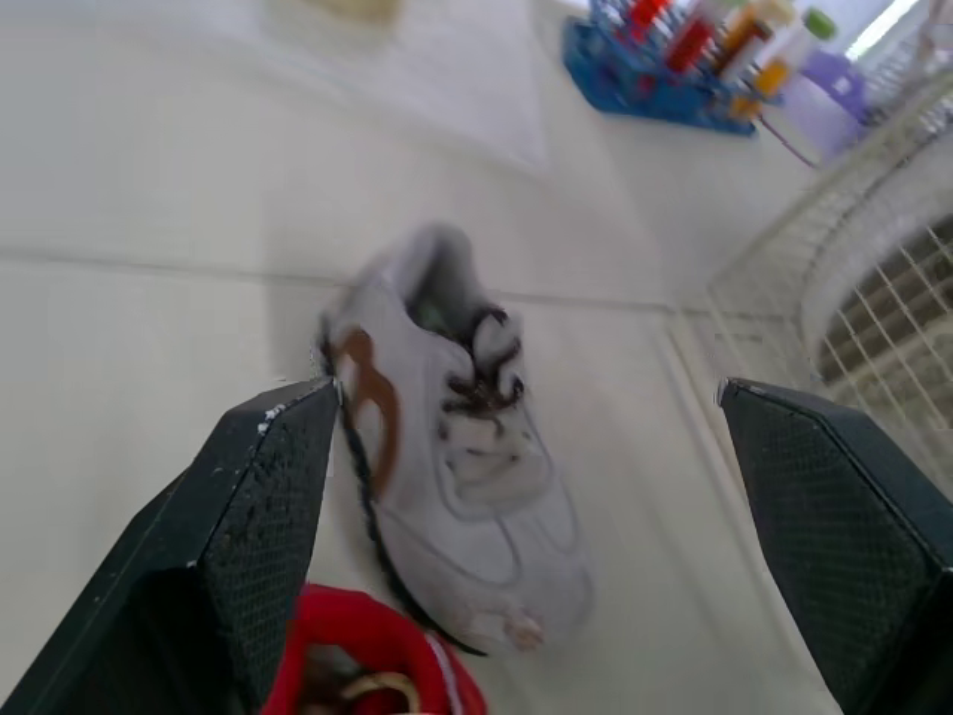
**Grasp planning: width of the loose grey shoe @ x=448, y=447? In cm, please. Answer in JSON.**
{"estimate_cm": 7.0}

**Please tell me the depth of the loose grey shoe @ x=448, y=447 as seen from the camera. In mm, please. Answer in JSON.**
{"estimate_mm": 202}

